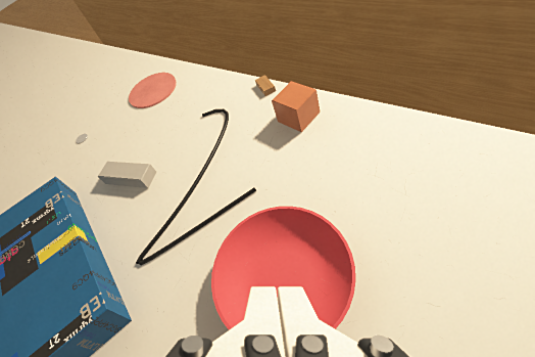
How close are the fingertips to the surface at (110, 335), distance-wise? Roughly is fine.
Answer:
34 centimetres.
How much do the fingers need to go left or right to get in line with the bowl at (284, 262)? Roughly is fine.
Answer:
Right: 3 centimetres.
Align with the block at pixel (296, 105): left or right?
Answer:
Right.
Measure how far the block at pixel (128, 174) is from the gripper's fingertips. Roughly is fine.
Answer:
43 centimetres.
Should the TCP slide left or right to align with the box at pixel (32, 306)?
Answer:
Left.
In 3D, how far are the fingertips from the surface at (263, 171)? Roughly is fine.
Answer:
35 centimetres.
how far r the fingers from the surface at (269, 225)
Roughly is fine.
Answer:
28 centimetres.
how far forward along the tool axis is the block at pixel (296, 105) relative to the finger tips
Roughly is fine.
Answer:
36 centimetres.
